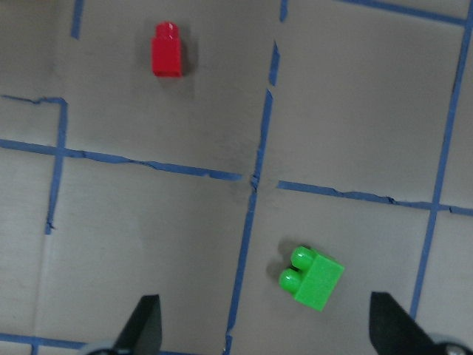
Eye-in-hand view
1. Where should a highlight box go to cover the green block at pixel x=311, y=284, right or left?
right
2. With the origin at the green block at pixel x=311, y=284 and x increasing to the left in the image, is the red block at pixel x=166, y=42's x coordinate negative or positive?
positive
